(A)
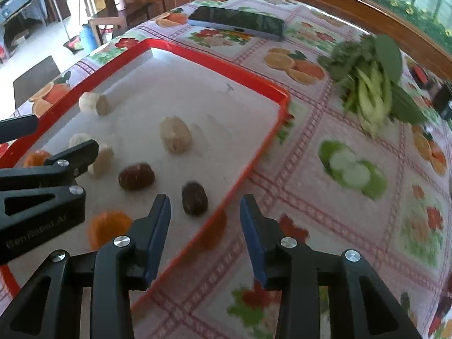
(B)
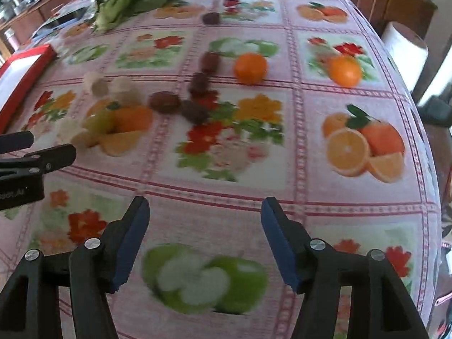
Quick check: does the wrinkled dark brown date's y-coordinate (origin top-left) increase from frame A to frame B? no
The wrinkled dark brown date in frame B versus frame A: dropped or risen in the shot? risen
